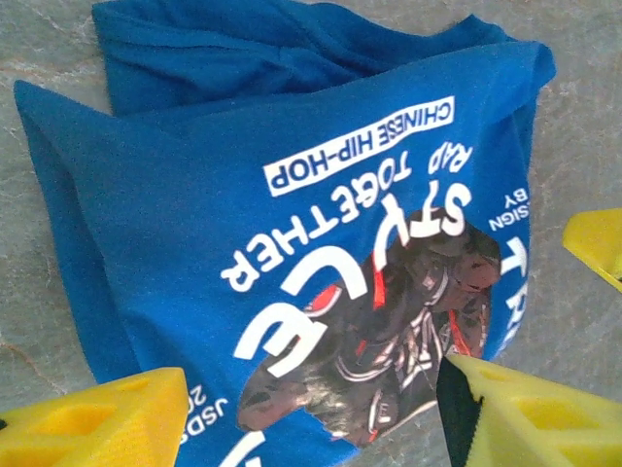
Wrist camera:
farther object (the point at (136, 234) | the point at (256, 391)) = The point at (256, 391).
depth of the point at (32, 340) = 15.2 centimeters.
more remote of the point at (95, 137) and the point at (377, 284) = The point at (377, 284).
Euclidean the point at (32, 340)–the point at (483, 82) = 22.3 centimeters.
depth to the point at (418, 195) = 17.7 centimeters.
depth to the point at (483, 82) = 17.5 centimeters.
